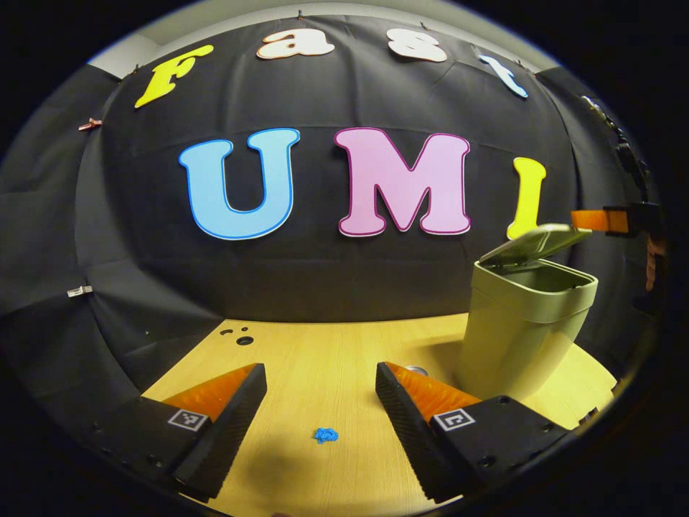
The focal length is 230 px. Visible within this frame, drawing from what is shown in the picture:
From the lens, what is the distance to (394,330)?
2.164 feet

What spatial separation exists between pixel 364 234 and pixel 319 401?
44.5 centimetres

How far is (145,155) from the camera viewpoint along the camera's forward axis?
1.498ft

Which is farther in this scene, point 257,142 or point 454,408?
point 257,142

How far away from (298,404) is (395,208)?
549 millimetres

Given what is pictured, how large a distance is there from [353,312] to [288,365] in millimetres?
258

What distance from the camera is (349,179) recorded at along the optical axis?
543mm

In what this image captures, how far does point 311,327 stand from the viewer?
68.8 cm

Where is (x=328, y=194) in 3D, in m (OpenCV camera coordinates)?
(-0.037, -0.181, 0.548)

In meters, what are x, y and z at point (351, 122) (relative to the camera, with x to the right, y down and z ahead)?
(0.029, -0.402, 0.503)

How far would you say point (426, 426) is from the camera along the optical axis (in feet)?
0.225

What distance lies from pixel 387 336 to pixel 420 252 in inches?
11.34

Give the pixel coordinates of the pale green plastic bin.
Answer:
[521, 337]

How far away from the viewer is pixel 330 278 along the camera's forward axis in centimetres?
61.5

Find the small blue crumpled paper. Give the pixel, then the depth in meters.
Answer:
(326,434), 0.277 meters

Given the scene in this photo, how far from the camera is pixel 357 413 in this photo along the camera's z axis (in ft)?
1.113

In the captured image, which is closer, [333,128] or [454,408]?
[454,408]

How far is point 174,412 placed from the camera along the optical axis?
5.4 cm
